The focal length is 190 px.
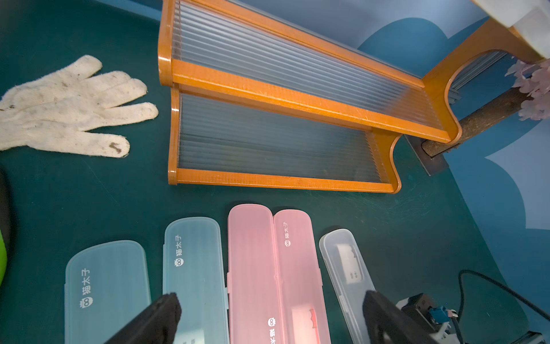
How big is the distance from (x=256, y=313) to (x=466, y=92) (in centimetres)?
86.2

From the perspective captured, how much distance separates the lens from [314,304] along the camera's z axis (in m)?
0.300

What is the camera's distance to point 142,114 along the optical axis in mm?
311

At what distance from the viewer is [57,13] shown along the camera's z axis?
0.327m

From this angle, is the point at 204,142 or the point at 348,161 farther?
the point at 348,161

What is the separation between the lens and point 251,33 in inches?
10.04

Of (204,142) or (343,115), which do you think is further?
(204,142)

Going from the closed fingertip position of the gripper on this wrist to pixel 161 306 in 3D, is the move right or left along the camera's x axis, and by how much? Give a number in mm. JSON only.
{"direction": "left", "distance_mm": 46}

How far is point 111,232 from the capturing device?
9.69 inches

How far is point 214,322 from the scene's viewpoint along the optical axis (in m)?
0.249

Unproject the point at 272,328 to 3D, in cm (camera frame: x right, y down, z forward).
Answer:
(0.1, 18.4, 26.5)

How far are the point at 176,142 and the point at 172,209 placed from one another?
9.1 cm

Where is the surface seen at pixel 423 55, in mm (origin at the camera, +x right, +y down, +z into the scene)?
(436, -350, 552)

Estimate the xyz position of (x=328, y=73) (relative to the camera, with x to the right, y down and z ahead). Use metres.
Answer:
(0.086, -0.159, 0.292)

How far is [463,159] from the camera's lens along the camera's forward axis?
0.622 meters

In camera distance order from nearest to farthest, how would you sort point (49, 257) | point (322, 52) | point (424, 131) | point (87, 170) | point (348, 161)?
point (49, 257), point (87, 170), point (322, 52), point (424, 131), point (348, 161)

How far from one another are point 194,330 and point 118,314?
86mm

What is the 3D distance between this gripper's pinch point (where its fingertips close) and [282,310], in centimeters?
22.1

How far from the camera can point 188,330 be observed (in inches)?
9.29

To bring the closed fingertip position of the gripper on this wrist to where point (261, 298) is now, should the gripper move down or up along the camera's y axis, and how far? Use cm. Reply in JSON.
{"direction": "down", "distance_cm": 9.9}

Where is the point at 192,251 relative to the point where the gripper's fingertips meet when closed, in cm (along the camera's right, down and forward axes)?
(-10.7, 3.3, 16.3)

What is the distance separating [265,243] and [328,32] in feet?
1.626

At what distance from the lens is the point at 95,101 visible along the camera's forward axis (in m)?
0.291

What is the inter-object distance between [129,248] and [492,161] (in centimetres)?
91.4

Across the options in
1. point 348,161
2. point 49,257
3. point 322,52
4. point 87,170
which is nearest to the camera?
point 49,257

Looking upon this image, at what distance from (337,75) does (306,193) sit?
0.646 feet

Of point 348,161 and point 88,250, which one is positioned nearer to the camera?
point 88,250
